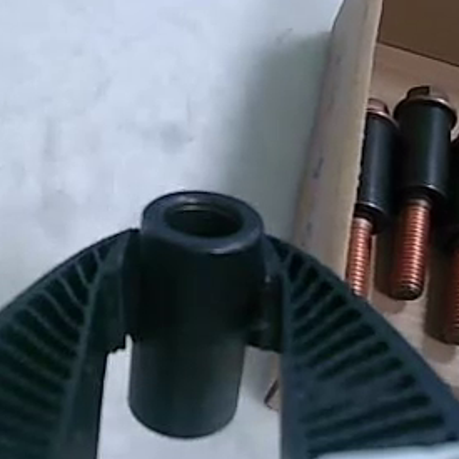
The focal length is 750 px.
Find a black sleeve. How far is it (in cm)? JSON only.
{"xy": [186, 373], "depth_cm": 13.1}
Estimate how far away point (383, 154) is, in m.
0.23
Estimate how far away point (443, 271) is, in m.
0.23
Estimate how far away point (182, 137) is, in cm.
24.3
